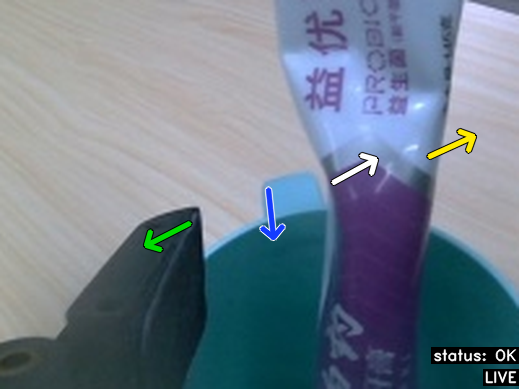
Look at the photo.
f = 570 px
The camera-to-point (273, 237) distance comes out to 14.3 centimetres.
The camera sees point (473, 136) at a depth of 28.8 centimetres.
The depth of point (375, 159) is 9.8 centimetres.
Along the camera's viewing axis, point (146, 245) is 8.9 centimetres out.
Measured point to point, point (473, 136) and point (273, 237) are 18.6 centimetres apart.
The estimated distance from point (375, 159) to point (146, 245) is 4.1 centimetres.
